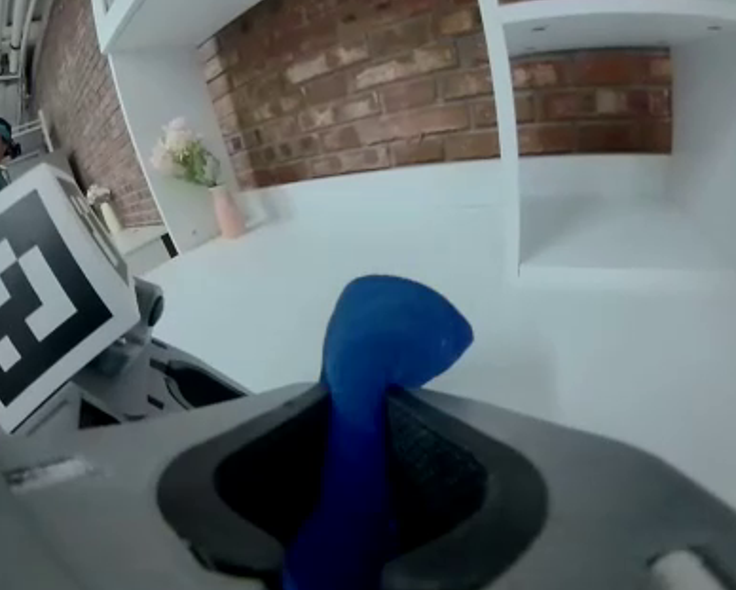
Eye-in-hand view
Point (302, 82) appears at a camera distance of 54 centimeters.
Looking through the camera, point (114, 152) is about 112 centimeters away.
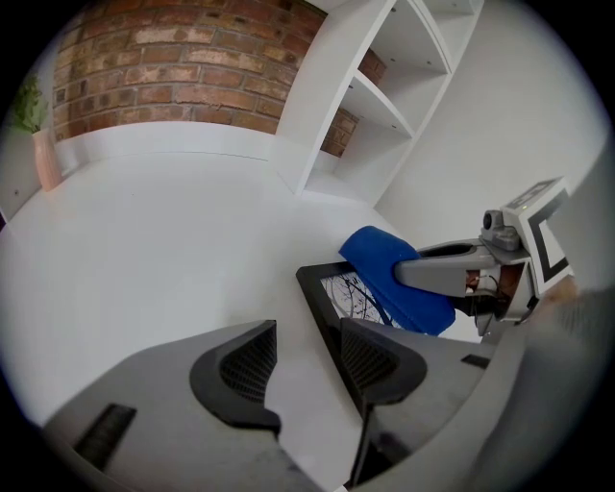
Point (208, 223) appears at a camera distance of 15 centimeters.
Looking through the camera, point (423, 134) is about 49 centimeters away.
